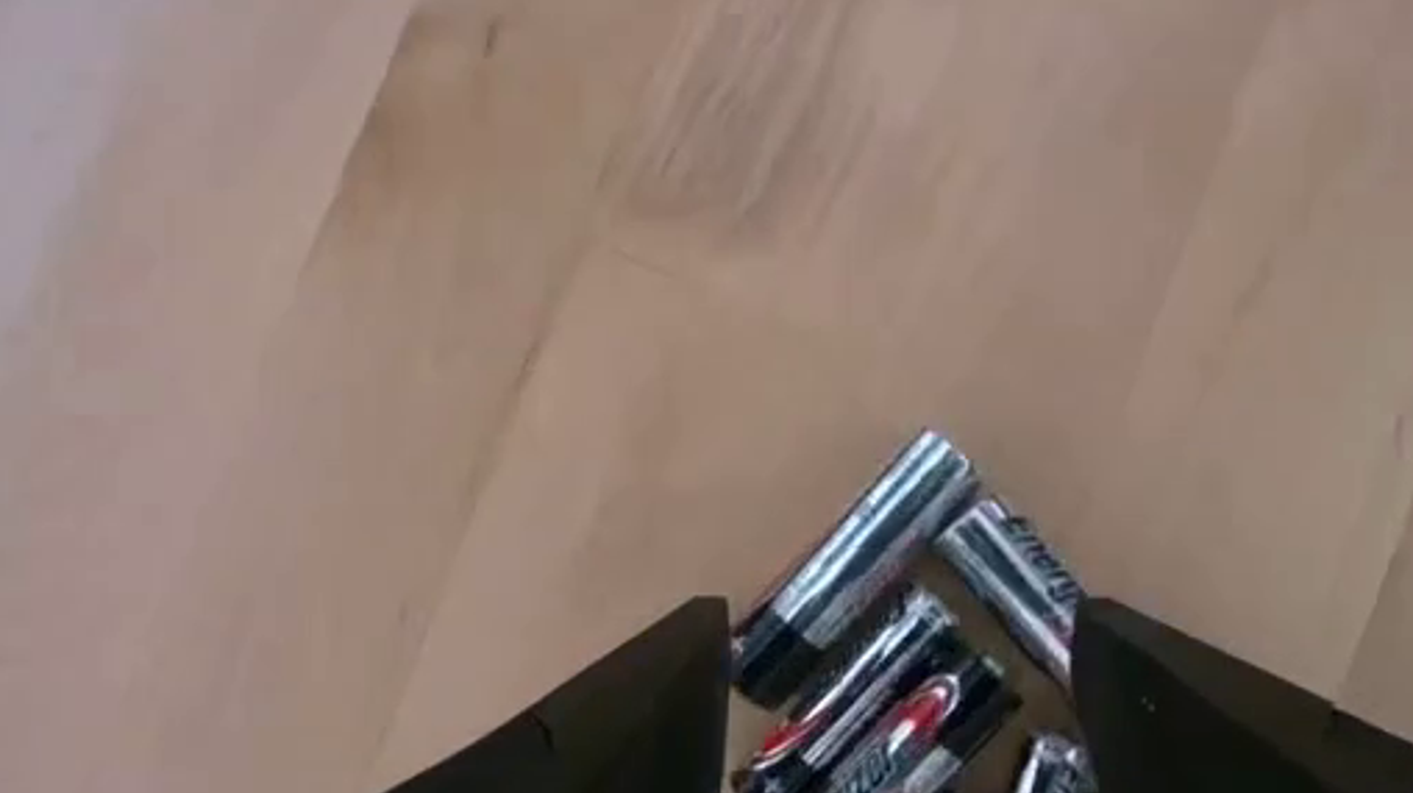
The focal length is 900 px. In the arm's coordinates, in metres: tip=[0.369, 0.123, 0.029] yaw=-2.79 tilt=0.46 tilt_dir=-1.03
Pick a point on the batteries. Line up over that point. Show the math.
Batteries: pixel (888, 722)
Where the gripper would land: (923, 622)
Offset right in the image: about -0.005 m
Offset up in the image: about -0.016 m
Image right, in the arm's axes = (cos(yaw), sin(yaw)) = (cos(-2.79), sin(-2.79)) = (-0.939, -0.344)
Image up, in the arm's axes = (-sin(yaw), cos(yaw)) = (0.344, -0.939)
Move = offset right * image right + offset up * image up = -0.005 * (-0.939, -0.344) + (-0.016) * (0.344, -0.939) = (-0.001, 0.017) m
New position = tip + move = (0.369, 0.123) + (-0.001, 0.017) = (0.368, 0.140) m
Length of the move = sqrt((-0.001)^2 + 0.017^2) = 0.017 m
Lined up to begin with (within 0.02 m)? 0.017 < 0.02, so yes
